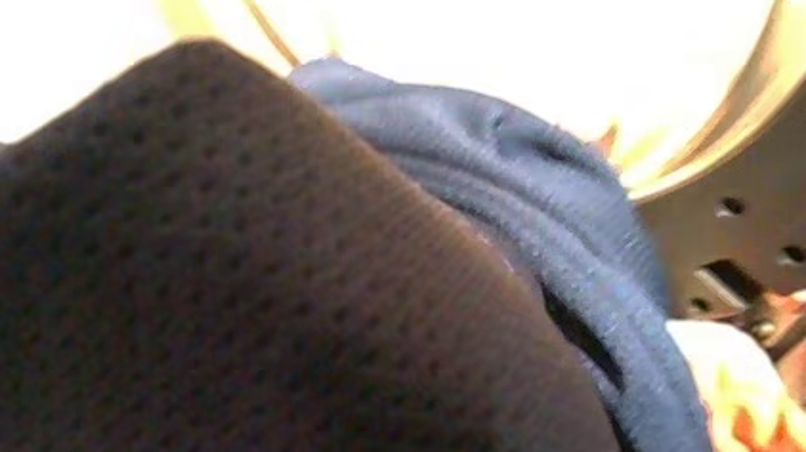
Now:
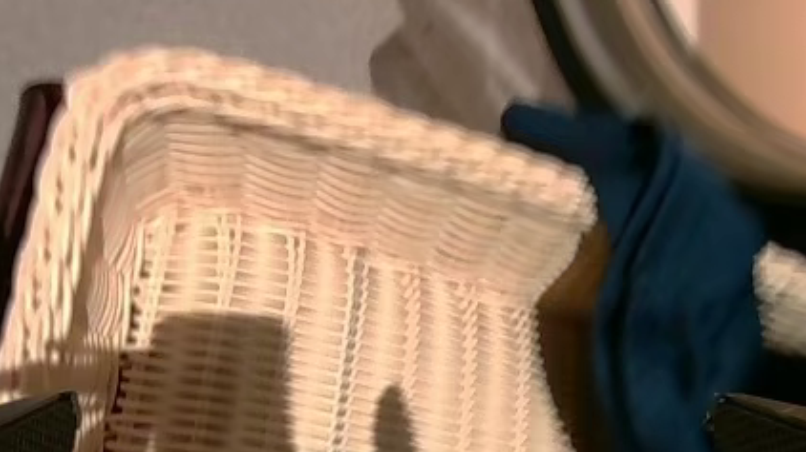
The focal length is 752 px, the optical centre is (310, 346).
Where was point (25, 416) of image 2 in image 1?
on the gripper
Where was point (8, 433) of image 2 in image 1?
on the gripper
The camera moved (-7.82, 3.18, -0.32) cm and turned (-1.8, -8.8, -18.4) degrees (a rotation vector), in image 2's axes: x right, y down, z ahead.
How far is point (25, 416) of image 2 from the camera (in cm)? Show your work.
Same point in image 1: it moves with the camera, so can't triangulate
Depth by eye ≈ 9.5 cm
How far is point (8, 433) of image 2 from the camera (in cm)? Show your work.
Same point in image 1: it moves with the camera, so can't triangulate
Depth by eye ≈ 9.1 cm
